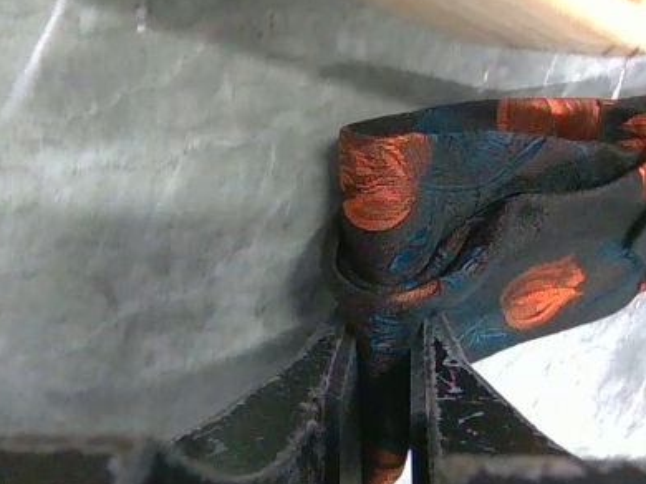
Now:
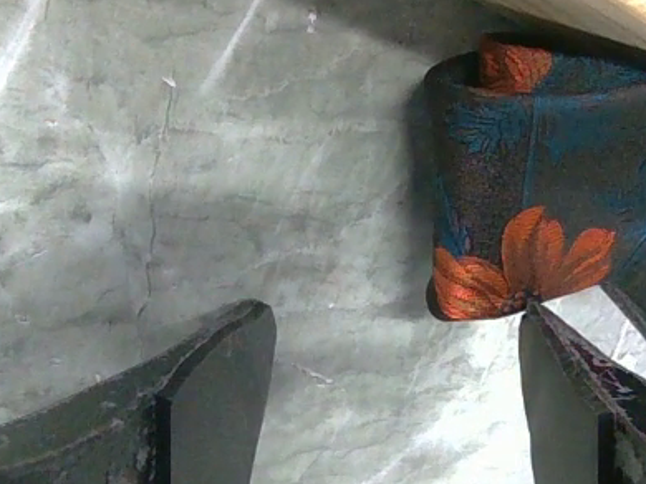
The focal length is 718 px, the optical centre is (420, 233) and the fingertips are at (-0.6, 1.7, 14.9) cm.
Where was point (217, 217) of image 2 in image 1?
[50, 271]
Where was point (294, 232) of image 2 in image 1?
[155, 276]
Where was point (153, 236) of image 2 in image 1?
out of view
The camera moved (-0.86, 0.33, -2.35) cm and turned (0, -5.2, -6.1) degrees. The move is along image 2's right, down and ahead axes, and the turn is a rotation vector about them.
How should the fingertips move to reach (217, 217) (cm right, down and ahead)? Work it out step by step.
Match in image 1: (50, 271)
Lens distortion: small
Corrected for the turn = (50, 271) rotated by (0, 5.2, 6.1) degrees = (127, 235)
Shift in x = 127 - 217 = -90 px
Pixels from centre = 127 - 420 = -293 px
Depth = (focal length * move right - pixels from centre * move ahead) / shift = (718 * (-0.86) - (-293) * (-2.35)) / (-90) = (-617.48 - 688.55) / (-90) = -1306.03 / (-90) = 14.5 cm
Right of the camera = (x - centre x) * depth / focal length = (217 - 420) * 14.5 / 718 = -4.1 cm
Down from the camera = (y - centre y) * depth / focal length = (217 - 233) * 14.5 / 718 = -0.3 cm
From the fingertips = (right, down, depth) - fingertips = (-4.1, -0.3, 14.5) - (-0.6, 1.7, 14.9) = (-3.5, -2.0, -0.4) cm
Would the fingertips close on that exact spot? maybe
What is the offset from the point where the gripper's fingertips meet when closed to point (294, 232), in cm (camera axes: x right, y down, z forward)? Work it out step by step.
Match in image 1: (155, 276)
Lens distortion: small
Corrected for the turn = (155, 276) rotated by (0, 5.2, 6.1) degrees = (224, 251)
Shift in x = 224 - 294 = -70 px
Pixels from centre = 224 - 420 = -196 px
Depth = (focal length * move right - pixels from centre * move ahead) / shift = (718 * (-0.86) - (-196) * (-2.35)) / (-70) = (-617.48 - 460.6) / (-70) = -1078.08 / (-70) = 15.4 cm
Right of the camera = (x - centre x) * depth / focal length = (294 - 420) * 15.4 / 718 = -2.7 cm
Down from the camera = (y - centre y) * depth / focal length = (232 - 233) * 15.4 / 718 = 0.0 cm
From the fingertips = (right, down, depth) - fingertips = (-2.7, 0.0, 15.4) - (-0.6, 1.7, 14.9) = (-2.1, -1.7, 0.5) cm
Would the fingertips close on that exact spot? no
